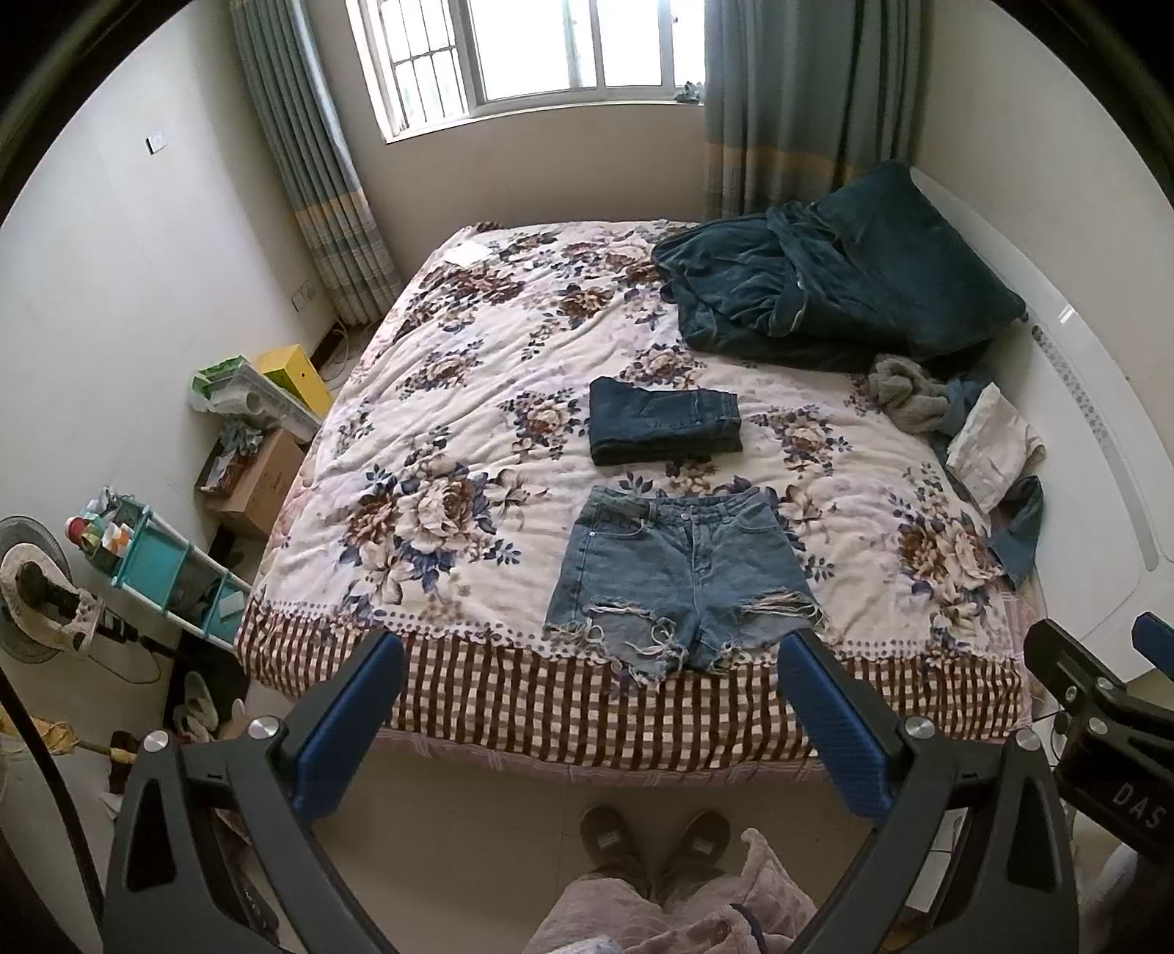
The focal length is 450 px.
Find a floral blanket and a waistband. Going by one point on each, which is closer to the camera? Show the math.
Floral blanket: at (446, 478), depth ≈ 99.6 cm
Waistband: at (646, 508), depth ≈ 90.5 cm
Depths: 90.5 < 99.6
Closer to the camera: waistband
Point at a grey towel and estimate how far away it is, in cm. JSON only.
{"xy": [915, 402], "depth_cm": 94.2}
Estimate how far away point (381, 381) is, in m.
1.23
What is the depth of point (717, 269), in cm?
121.6
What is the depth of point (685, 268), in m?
1.26
